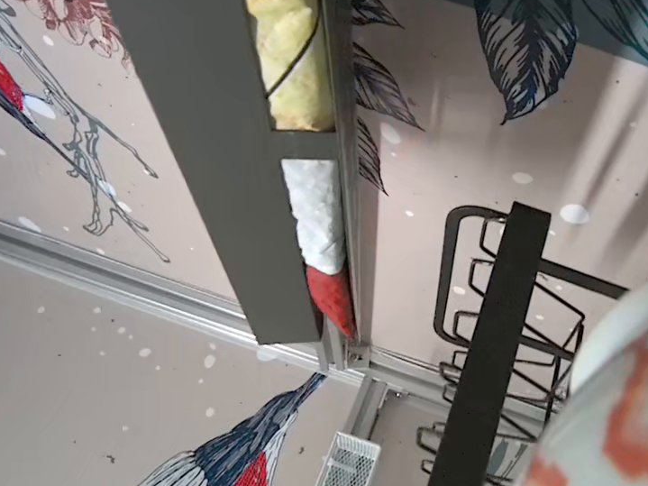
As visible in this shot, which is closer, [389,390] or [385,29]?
[385,29]

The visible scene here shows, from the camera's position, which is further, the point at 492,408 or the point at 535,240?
the point at 535,240

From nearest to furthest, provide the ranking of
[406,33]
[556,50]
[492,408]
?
[492,408] → [556,50] → [406,33]

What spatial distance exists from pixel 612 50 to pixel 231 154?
22.1 cm

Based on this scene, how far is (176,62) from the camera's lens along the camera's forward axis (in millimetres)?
198

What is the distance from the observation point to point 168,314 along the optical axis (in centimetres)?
89.0

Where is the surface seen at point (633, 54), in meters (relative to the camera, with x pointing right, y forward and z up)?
(0.174, 0.309, 0.101)

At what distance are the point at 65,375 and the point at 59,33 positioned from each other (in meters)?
0.455

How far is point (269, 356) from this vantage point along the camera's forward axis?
860mm

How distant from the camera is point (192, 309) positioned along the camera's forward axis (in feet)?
2.866

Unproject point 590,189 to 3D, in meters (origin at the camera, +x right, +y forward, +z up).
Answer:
(0.194, 0.413, 0.036)

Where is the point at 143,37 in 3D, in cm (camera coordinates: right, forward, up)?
(-4.8, 19.0, 5.5)

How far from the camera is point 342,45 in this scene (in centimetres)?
20.7

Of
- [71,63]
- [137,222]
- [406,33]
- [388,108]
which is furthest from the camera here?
[137,222]

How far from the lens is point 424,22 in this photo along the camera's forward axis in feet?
1.210

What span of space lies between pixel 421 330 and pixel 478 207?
27.2cm

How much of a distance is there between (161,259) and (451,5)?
23.11 inches

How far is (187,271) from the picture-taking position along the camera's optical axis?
0.848 meters

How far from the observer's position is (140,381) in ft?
2.845

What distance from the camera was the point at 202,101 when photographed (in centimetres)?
21.1

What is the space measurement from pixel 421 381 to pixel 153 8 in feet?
2.231

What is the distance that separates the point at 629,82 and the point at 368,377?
1.817 ft

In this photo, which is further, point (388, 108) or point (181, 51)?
point (388, 108)
